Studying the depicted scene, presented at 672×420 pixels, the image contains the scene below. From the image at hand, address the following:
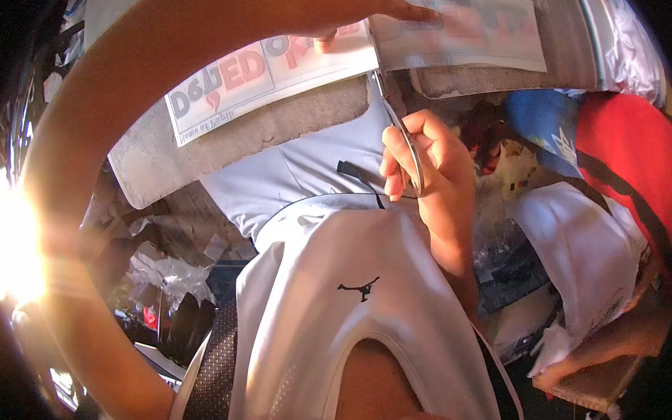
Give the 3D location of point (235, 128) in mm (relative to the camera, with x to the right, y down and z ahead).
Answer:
(-111, -88, 221)

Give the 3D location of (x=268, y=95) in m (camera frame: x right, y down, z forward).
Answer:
(-0.069, -0.115, 0.203)

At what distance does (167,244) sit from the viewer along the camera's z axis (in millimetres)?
1314

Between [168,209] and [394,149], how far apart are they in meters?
1.52

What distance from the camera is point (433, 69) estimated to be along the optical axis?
18.6 centimetres

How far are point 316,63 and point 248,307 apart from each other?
27.3 centimetres

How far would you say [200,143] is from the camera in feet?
0.74

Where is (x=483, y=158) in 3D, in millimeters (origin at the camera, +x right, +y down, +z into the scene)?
(774, -266, 1004)

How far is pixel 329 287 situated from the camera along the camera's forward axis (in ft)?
0.87

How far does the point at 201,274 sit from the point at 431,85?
175.3 cm

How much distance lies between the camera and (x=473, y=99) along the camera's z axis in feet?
2.87

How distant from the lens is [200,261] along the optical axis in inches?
54.13

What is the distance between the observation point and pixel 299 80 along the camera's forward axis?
197 millimetres

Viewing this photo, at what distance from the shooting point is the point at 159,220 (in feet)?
4.04

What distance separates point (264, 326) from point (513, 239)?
1553 millimetres

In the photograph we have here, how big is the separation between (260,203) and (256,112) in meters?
0.26

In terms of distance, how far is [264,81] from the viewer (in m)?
0.20

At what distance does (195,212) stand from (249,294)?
1.21 meters
